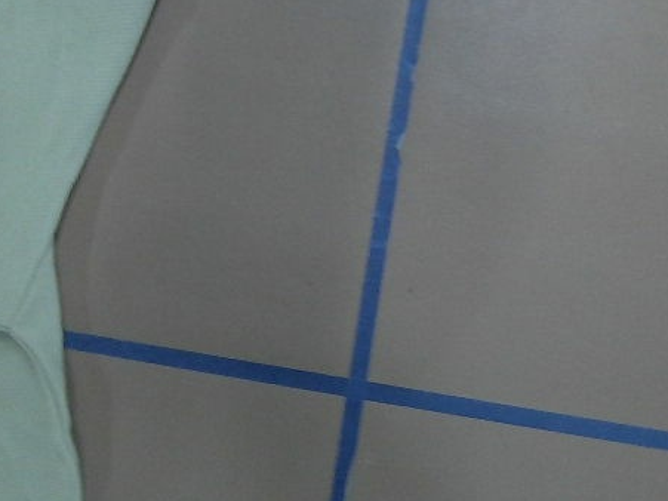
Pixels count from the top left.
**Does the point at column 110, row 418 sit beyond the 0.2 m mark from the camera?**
Yes.

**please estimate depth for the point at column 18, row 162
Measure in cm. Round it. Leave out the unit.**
39

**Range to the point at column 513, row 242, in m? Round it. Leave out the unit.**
0.36

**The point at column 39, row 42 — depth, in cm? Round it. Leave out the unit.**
39

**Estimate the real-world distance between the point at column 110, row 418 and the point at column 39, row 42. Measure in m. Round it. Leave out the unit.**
0.21

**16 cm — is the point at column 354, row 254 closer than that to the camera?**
No.

